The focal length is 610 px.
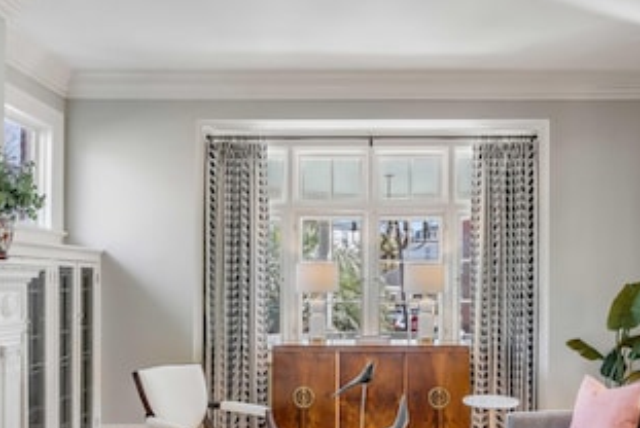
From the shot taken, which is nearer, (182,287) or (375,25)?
(375,25)

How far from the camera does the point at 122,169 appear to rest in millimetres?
5139

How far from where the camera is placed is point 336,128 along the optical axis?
5324 mm

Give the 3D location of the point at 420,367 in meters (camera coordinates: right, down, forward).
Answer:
(0.81, 1.22, 4.70)

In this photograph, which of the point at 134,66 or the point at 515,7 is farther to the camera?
the point at 134,66

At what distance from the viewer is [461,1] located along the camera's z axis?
3.65 m

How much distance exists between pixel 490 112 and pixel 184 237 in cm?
268

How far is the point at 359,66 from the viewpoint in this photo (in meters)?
4.88

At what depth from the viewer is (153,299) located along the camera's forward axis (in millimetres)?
5023

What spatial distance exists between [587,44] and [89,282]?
409 cm

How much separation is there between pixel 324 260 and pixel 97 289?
1.86 meters

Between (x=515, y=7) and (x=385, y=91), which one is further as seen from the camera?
(x=385, y=91)

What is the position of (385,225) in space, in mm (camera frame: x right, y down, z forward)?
(598, 116, 5440)

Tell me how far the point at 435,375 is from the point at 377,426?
609 mm

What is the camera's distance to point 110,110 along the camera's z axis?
205 inches

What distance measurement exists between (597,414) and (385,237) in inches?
104

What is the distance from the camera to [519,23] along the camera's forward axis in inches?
155

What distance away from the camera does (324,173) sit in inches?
219

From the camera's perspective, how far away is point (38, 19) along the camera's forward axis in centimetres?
418

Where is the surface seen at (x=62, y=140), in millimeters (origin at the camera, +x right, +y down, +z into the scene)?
(-2030, -552, 5146)

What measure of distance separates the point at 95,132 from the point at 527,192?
357 cm
